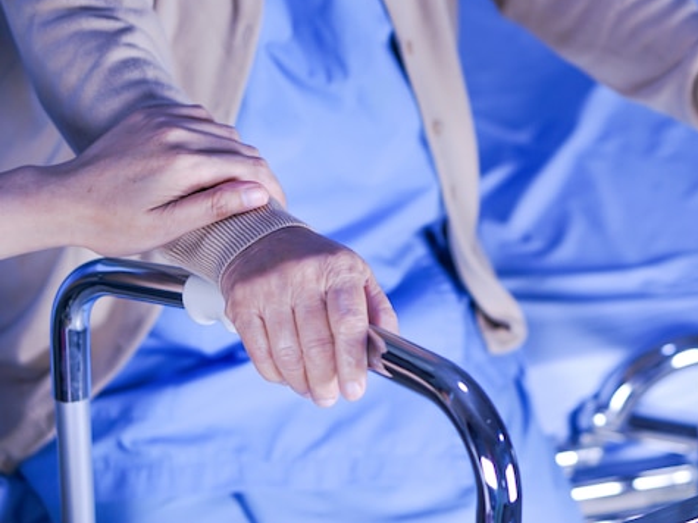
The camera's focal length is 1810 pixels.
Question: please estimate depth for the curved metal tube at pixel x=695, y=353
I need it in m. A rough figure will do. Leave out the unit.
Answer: 1.7

